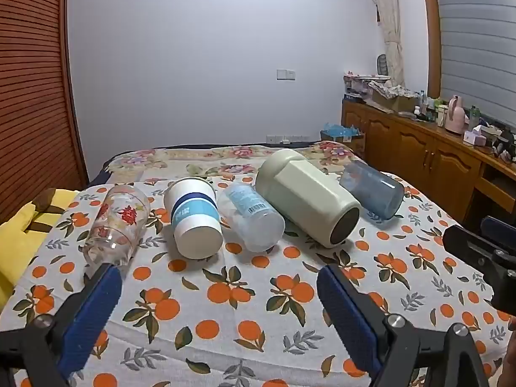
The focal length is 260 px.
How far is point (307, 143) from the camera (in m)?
1.60
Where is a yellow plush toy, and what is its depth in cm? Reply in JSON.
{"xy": [12, 235], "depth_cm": 41.1}
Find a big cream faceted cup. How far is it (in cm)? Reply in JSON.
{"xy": [307, 195], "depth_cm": 29.6}
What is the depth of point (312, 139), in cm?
235.1
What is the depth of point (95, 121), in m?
2.05
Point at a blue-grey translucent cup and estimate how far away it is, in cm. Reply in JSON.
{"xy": [374, 189], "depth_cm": 34.5}
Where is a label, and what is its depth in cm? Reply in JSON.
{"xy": [247, 199], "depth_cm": 30.9}
